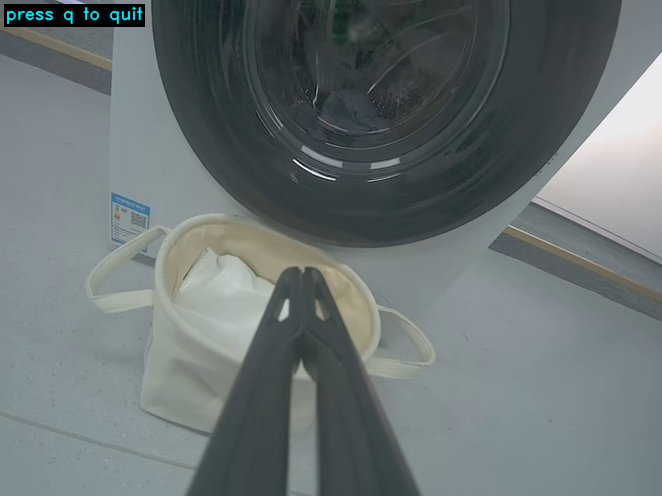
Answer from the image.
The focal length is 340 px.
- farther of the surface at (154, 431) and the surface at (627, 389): the surface at (627, 389)
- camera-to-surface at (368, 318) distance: 46.8 centimetres
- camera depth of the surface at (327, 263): 51.5 centimetres
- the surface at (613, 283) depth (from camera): 121.7 centimetres
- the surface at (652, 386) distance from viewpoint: 96.1 centimetres
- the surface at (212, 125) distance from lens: 38.4 centimetres
